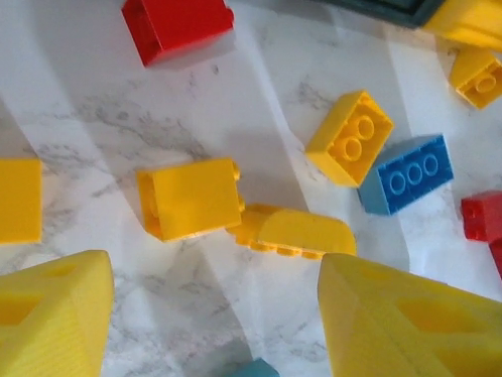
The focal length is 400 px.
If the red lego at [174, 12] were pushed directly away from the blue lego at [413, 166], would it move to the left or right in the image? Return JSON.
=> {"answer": "left"}
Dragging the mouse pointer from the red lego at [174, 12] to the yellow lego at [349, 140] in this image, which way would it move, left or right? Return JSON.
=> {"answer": "right"}
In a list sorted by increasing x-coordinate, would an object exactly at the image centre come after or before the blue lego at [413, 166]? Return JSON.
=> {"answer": "before"}
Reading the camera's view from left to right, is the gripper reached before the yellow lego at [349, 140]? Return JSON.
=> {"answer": "yes"}
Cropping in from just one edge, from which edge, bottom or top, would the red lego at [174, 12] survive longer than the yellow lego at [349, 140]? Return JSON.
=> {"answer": "bottom"}
